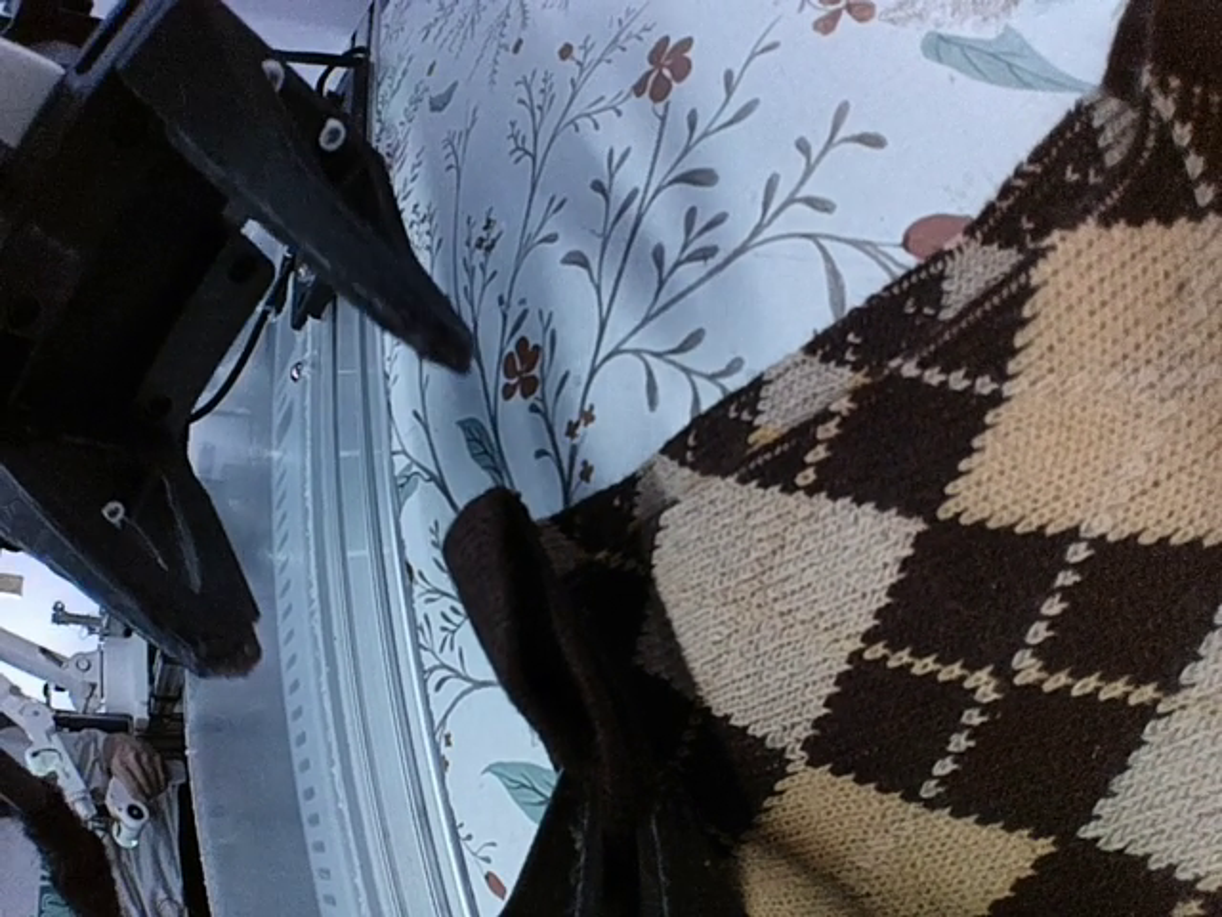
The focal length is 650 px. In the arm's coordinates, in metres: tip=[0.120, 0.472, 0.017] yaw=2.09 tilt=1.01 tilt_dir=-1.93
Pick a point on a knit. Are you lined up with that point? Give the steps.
Knit: pixel (875, 658)
Going straight down, the gripper lands at: (623, 788)
Error right in the image ≈ 0.043 m
Error up in the image ≈ 0.021 m
Image right, in the arm's axes = (cos(yaw), sin(yaw)) = (cos(2.09), sin(2.09)) = (-0.496, 0.868)
Image up, in the arm's axes = (-sin(yaw), cos(yaw)) = (-0.868, -0.496)
Move = error right × image right + error up × image up = 0.043 × (-0.496, 0.868) + 0.021 × (-0.868, -0.496) = (-0.040, 0.027) m
New position = tip + move = (0.120, 0.472) + (-0.040, 0.027) = (0.080, 0.499) m
Length of the move = √((-0.040)² + 0.027²) = 0.048 m
Lined up (within 0.02 m)? 0.048 ≥ 0.02, so no
